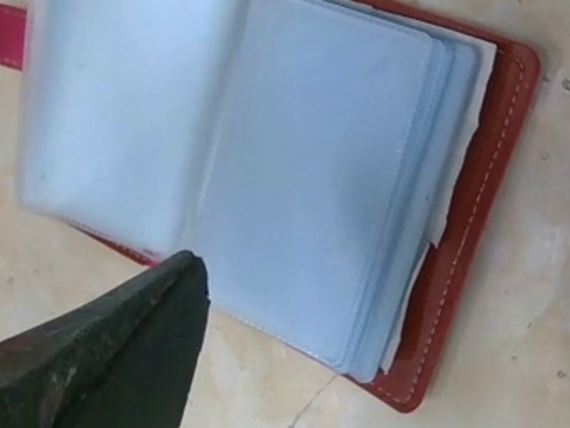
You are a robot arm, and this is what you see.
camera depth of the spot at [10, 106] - 27.7 cm
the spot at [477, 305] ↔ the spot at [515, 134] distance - 4.8 cm
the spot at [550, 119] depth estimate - 17.1 cm
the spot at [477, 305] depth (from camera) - 19.0 cm
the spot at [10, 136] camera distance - 27.9 cm
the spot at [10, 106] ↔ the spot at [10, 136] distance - 1.1 cm
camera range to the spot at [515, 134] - 17.4 cm
